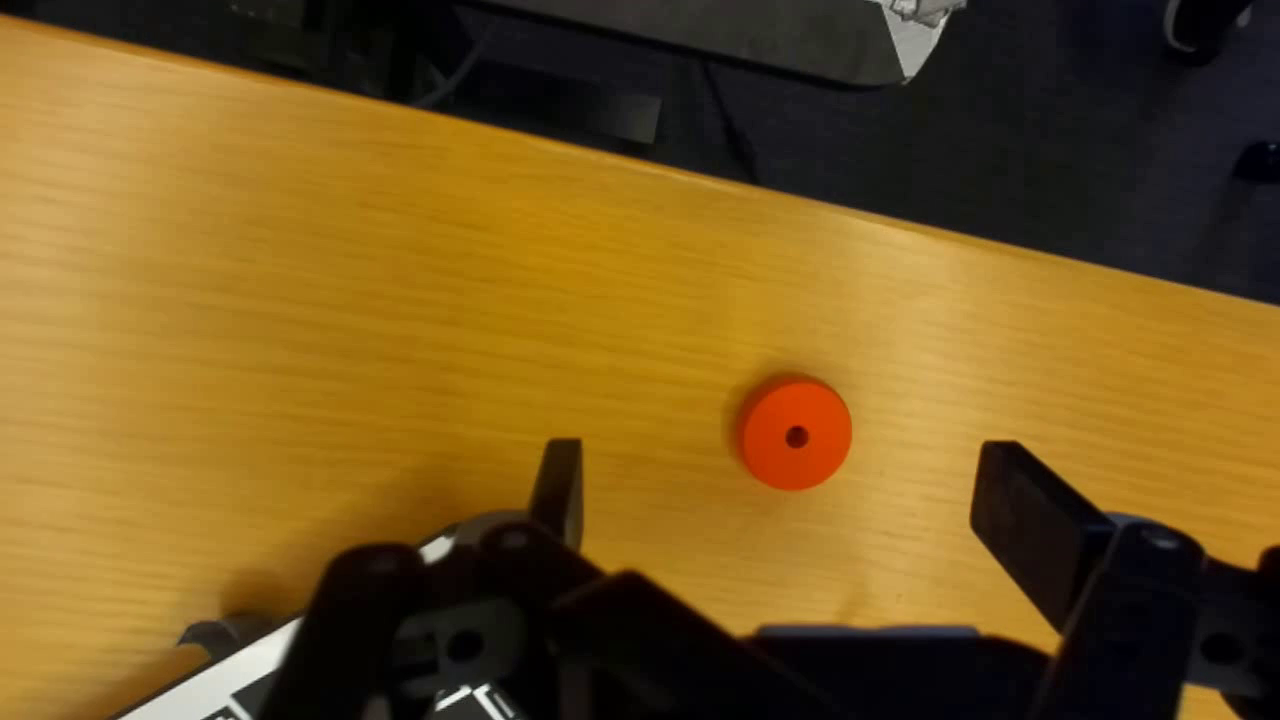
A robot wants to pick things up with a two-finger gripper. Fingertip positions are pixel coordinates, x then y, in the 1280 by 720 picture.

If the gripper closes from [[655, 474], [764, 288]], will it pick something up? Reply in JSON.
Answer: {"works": false, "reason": "misses"}

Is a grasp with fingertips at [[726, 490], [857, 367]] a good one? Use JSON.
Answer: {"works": true}

